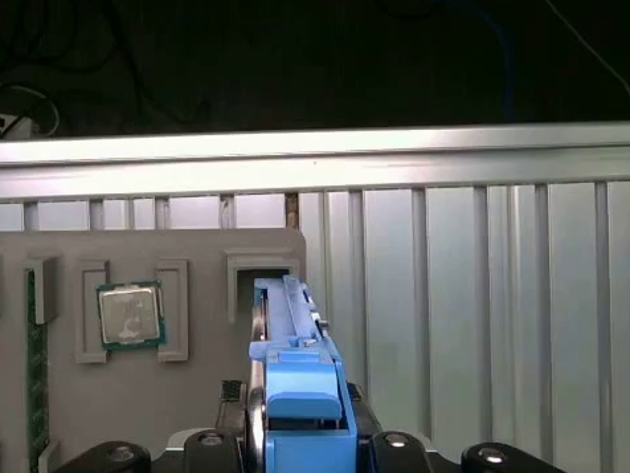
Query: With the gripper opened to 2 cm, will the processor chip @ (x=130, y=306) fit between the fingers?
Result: no
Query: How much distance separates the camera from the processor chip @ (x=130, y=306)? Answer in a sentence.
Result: The depth of the processor chip @ (x=130, y=306) is 300 mm.
